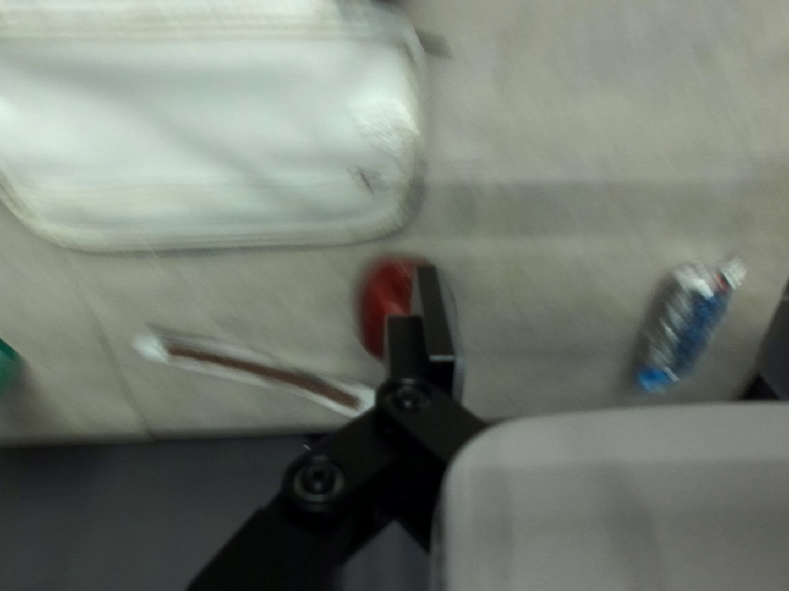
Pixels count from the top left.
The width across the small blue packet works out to 4.7 cm.
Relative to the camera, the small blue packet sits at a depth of 48.1 cm.
